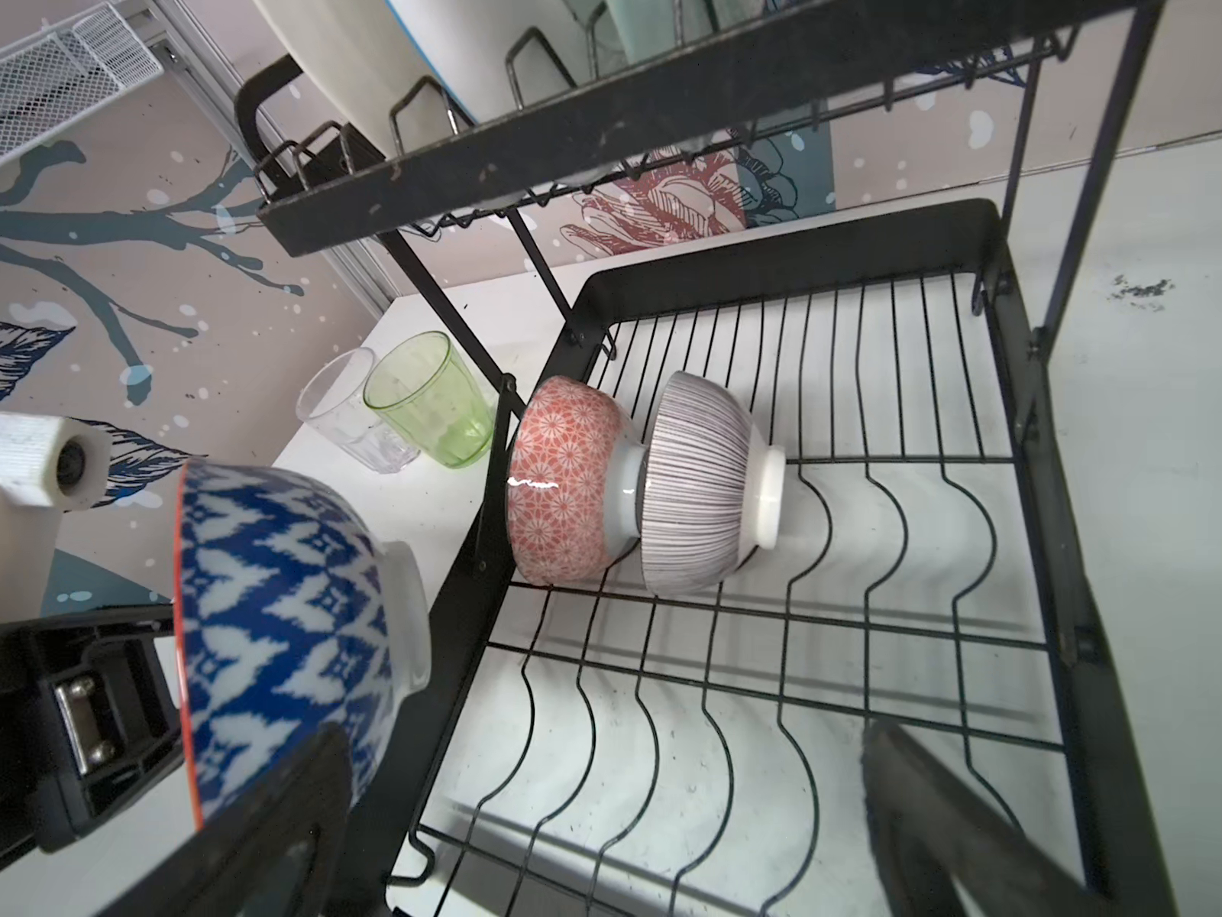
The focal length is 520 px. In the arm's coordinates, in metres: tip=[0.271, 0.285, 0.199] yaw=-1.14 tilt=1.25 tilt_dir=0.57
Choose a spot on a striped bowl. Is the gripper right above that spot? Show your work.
Striped bowl: at (713, 469)
Where the gripper would land: (772, 866)
Offset right in the image ≈ 0.019 m (as if seen from straight overhead; perspective puts the point's pixel left of the landing spot)
Offset up in the image ≈ 0.122 m
Image right, in the arm's axes = (cos(yaw), sin(yaw)) = (cos(-1.14), sin(-1.14)) = (0.418, -0.909)
Image up, in the arm's axes = (-sin(yaw), cos(yaw)) = (0.909, 0.418)
Move = offset right * image right + offset up * image up = 0.019 * (0.418, -0.909) + 0.122 * (0.909, 0.418) = (0.119, 0.034) m
Goal = tip + move = (0.271, 0.285) + (0.119, 0.034) = (0.390, 0.319) m
Distance to move = sqrt(0.119^2 + 0.034^2) = 0.124 m
Lined up (within 0.02 m)? 0.124 >= 0.02, so no
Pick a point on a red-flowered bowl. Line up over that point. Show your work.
Red-flowered bowl: at (576, 450)
Where the gripper would land: (772, 866)
Offset right in the image ≈ -0.045 m
Offset up in the image ≈ 0.148 m
Image right, in the arm's axes = (cos(yaw), sin(yaw)) = (cos(-1.14), sin(-1.14)) = (0.418, -0.909)
Image up, in the arm's axes = (-sin(yaw), cos(yaw)) = (0.909, 0.418)
Move = offset right * image right + offset up * image up = -0.045 * (0.418, -0.909) + 0.148 * (0.909, 0.418) = (0.116, 0.103) m
Goal = tip + move = (0.271, 0.285) + (0.116, 0.103) = (0.387, 0.388) m
Distance to move = sqrt(0.116^2 + 0.103^2) = 0.155 m
Already lined up (within 0.02 m)? 0.155 >= 0.02, so no
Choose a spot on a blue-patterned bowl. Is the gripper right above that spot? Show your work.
Blue-patterned bowl: at (301, 603)
Where the gripper would land: (772, 866)
Offset right in the image ≈ -0.087 m
Offset up in the image ≈ 0.041 m
Image right, in the arm's axes = (cos(yaw), sin(yaw)) = (cos(-1.14), sin(-1.14)) = (0.418, -0.909)
Image up, in the arm's axes = (-sin(yaw), cos(yaw)) = (0.909, 0.418)
Move = offset right * image right + offset up * image up = -0.087 * (0.418, -0.909) + 0.041 * (0.909, 0.418) = (0.001, 0.096) m
Goal = tip + move = (0.271, 0.285) + (0.001, 0.096) = (0.272, 0.381) m
Distance to move = sqrt(0.001^2 + 0.096^2) = 0.096 m
Lined up (within 0.02 m)? 0.096 >= 0.02, so no
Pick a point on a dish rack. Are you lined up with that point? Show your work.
Dish rack: at (632, 740)
Where the gripper would land: (772, 866)
Offset right in the image ≈ -0.056 m
Offset up in the image ≈ 0.050 m
Image right, in the arm's axes = (cos(yaw), sin(yaw)) = (cos(-1.14), sin(-1.14)) = (0.418, -0.909)
Image up, in the arm's axes = (-sin(yaw), cos(yaw)) = (0.909, 0.418)
Move = offset right * image right + offset up * image up = -0.056 * (0.418, -0.909) + 0.050 * (0.909, 0.418) = (0.022, 0.072) m
Goal = tip + move = (0.271, 0.285) + (0.022, 0.072) = (0.293, 0.357) m
Distance to move = sqrt(0.022^2 + 0.072^2) = 0.075 m
Lined up (within 0.02 m)? 0.075 >= 0.02, so no
